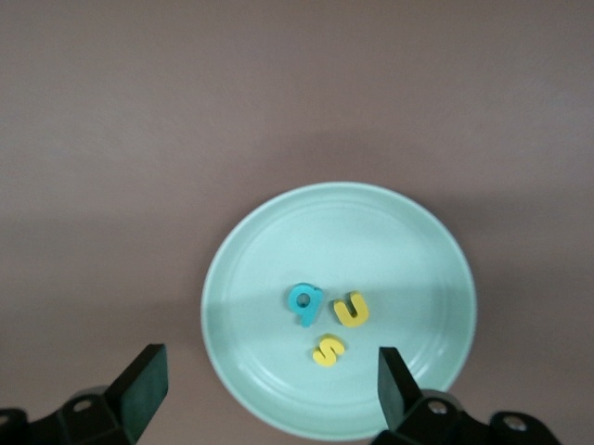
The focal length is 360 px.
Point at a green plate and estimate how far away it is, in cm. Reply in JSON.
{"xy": [400, 242], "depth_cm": 26.9}
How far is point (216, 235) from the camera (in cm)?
28.0
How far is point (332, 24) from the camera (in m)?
0.25
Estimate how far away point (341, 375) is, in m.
0.29
